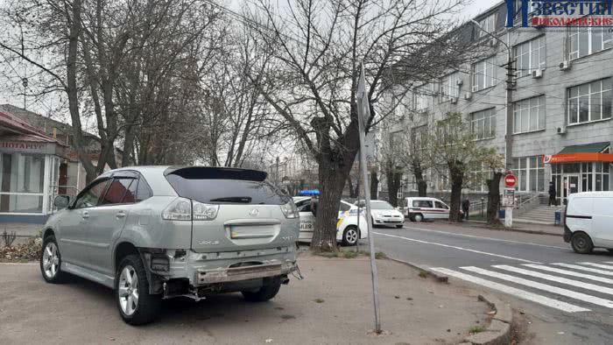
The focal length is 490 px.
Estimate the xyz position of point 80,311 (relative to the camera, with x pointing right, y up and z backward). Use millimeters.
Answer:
(-2694, -1652, -5887)

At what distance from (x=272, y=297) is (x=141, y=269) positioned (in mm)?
1987

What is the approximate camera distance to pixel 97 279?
6191mm

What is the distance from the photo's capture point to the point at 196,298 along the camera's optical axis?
507 cm

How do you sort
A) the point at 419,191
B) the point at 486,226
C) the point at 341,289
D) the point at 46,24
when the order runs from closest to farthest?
the point at 341,289 < the point at 46,24 < the point at 486,226 < the point at 419,191

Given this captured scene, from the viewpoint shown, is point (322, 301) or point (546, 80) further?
point (546, 80)

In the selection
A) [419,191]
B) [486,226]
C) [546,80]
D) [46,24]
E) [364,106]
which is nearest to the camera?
[364,106]

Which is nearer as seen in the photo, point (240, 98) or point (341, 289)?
point (341, 289)

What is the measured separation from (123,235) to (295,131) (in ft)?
19.4

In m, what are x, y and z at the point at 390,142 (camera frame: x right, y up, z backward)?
(6.69, 2.42, -39.56)

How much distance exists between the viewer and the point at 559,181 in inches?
1313

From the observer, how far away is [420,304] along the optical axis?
6812 mm

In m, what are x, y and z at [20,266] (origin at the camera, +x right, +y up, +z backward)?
(-5.13, -1.69, -8.87)

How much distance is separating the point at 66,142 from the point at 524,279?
29605 mm

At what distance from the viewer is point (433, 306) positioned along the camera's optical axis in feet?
22.1

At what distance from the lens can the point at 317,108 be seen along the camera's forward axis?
11.2 m

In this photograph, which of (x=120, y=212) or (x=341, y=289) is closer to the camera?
(x=120, y=212)

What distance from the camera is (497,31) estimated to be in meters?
34.9

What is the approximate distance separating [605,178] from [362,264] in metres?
26.3

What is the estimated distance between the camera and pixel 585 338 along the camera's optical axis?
5.75m

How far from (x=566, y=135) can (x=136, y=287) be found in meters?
33.8

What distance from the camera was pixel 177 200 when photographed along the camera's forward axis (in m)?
5.12

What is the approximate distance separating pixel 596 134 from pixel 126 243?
32068mm
